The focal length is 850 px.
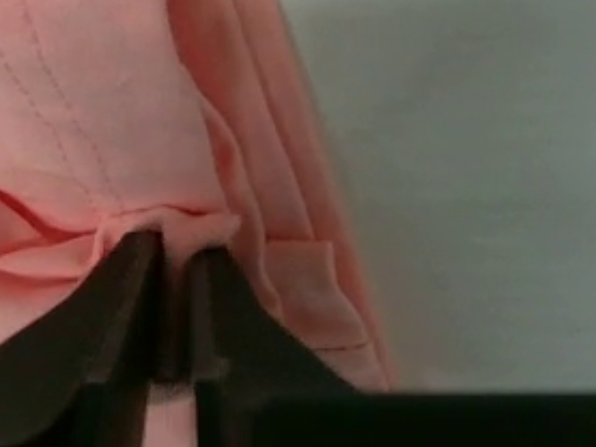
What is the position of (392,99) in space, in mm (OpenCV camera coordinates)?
(15, -20, 134)

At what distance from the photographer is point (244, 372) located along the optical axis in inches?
3.45

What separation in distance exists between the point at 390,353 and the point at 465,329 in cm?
1.5

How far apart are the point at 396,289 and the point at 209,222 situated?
42mm

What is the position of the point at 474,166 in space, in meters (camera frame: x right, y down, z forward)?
(0.028, -0.009, 0.140)

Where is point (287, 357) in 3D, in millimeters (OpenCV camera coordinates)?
(-1, 14, 93)

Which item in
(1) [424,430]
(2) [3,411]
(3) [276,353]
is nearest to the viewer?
(1) [424,430]

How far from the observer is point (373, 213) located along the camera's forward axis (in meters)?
0.15

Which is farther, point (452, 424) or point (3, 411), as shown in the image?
point (3, 411)

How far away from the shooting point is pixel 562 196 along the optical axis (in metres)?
0.14

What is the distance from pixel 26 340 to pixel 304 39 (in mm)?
63

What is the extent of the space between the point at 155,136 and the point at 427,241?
5.2 centimetres

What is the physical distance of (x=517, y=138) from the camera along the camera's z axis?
136 mm

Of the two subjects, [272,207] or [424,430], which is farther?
[272,207]

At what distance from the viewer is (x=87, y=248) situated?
14.1cm

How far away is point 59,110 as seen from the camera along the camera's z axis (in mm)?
126

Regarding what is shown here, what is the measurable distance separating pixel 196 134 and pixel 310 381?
52 millimetres

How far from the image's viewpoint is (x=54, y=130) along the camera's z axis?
0.13 meters

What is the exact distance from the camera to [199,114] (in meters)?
0.12

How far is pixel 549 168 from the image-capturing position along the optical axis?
139mm

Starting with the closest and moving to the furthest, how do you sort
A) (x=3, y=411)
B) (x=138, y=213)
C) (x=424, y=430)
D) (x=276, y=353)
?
(x=424, y=430)
(x=3, y=411)
(x=276, y=353)
(x=138, y=213)

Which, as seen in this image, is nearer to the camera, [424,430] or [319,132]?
[424,430]
